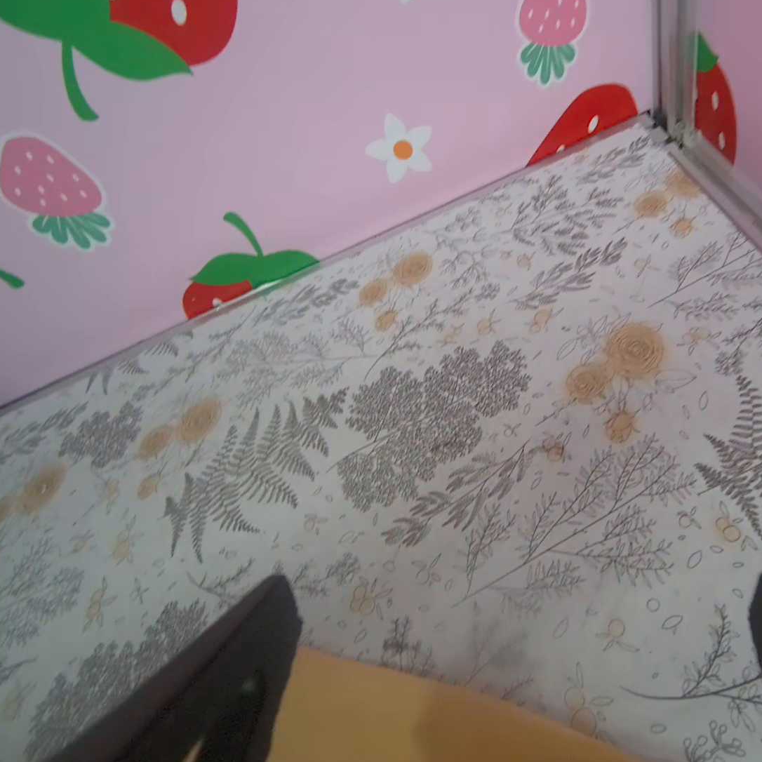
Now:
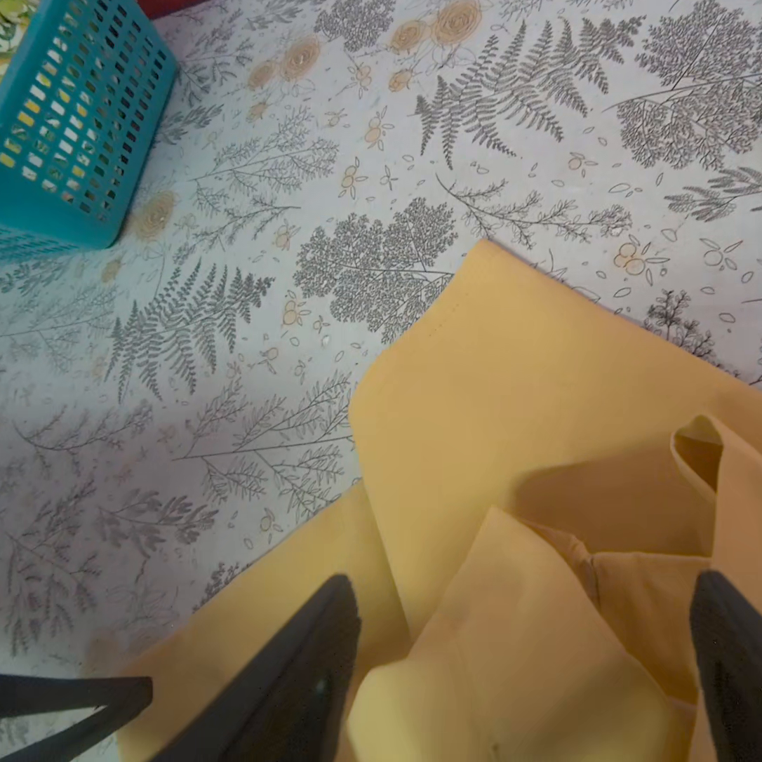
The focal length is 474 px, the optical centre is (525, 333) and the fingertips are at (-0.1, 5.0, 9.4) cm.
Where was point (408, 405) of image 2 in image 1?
out of view
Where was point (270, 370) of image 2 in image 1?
out of view
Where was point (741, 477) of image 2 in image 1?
out of view
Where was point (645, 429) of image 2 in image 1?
out of view
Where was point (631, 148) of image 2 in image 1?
[351, 498]
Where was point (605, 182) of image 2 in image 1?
[335, 535]
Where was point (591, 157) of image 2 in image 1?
[321, 515]
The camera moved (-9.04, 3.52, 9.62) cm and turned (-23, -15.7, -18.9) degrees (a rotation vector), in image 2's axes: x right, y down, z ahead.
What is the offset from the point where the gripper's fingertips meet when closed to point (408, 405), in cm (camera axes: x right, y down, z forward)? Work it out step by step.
Match in image 1: out of view, so can't triangulate
Depth ≈ 25.1 cm
Right of the camera ≈ -6.2 cm
Down from the camera ≈ 3.6 cm
From the fingertips = (right, down, depth) − fingertips = (-6.2, 3.6, 25.1) − (-0.1, 5.0, 9.4) = (-6.1, -1.4, 15.7) cm
Between the fingers? no
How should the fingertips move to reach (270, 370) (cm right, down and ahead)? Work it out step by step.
Match in image 1: out of view, so can't triangulate
Depth ≈ 30.2 cm
Right of the camera ≈ -16.3 cm
Down from the camera ≈ 2.2 cm
From the fingertips = (right, down, depth) − fingertips = (-16.3, 2.2, 30.2) − (-0.1, 5.0, 9.4) = (-16.2, -2.8, 20.8) cm
Between the fingers? no
